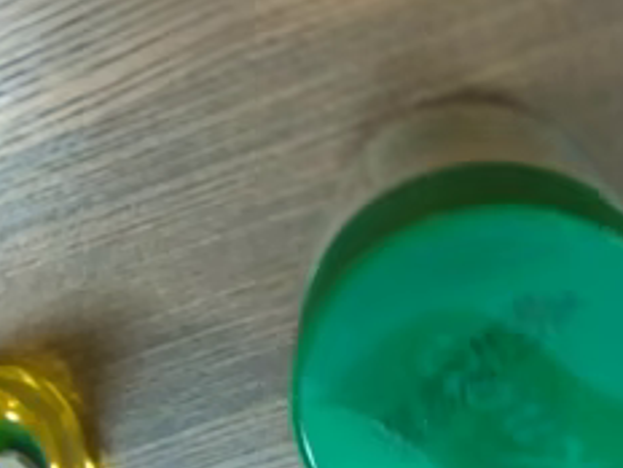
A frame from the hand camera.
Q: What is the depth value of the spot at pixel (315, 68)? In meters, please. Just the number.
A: 0.204
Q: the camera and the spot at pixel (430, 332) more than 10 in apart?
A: No.
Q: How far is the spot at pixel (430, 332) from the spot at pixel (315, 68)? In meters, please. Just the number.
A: 0.091
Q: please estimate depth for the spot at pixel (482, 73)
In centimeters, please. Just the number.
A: 20.0
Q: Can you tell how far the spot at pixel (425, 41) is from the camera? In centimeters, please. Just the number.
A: 19.9
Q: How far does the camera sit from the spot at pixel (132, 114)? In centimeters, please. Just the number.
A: 21.3
